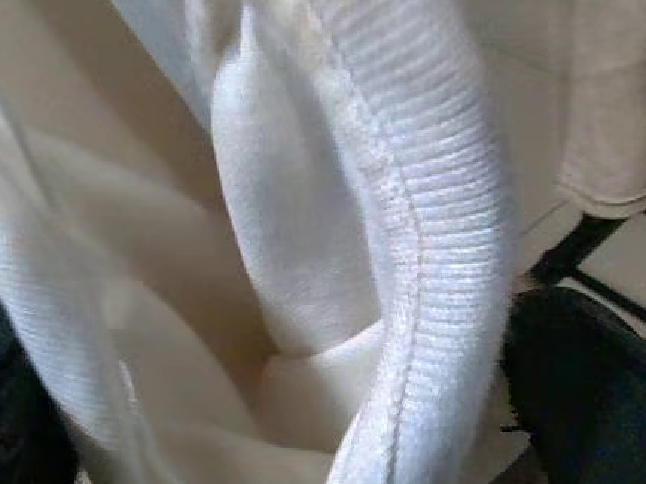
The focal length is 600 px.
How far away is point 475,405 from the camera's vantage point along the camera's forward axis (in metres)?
0.07

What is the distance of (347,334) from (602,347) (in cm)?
3.3

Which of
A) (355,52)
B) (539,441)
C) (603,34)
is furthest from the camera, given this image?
(603,34)

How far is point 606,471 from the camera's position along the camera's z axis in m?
0.07

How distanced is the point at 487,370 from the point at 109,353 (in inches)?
1.58

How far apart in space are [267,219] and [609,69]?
338 millimetres

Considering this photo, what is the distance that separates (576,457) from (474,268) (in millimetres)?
34

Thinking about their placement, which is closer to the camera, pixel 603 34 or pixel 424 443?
pixel 424 443

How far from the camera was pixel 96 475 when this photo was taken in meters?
0.06

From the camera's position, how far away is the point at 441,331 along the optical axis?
0.200 feet

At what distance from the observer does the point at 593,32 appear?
13.82 inches

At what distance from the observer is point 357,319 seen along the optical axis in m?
0.09

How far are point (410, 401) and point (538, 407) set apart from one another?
0.03 meters

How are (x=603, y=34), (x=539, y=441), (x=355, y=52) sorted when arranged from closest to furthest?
(x=355, y=52) → (x=539, y=441) → (x=603, y=34)

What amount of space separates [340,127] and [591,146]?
14.86 inches

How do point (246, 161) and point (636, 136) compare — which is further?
point (636, 136)

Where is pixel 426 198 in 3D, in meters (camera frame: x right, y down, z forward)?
(0.010, -0.004, 0.058)

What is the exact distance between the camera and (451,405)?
0.06 m

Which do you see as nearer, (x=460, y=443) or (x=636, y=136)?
(x=460, y=443)

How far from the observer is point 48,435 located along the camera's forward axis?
0.06m

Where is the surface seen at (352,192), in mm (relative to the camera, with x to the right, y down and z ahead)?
(3, -6, 70)

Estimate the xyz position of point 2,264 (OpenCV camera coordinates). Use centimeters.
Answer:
(-3.3, 0.2, 5.8)

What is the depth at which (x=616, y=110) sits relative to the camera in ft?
1.21
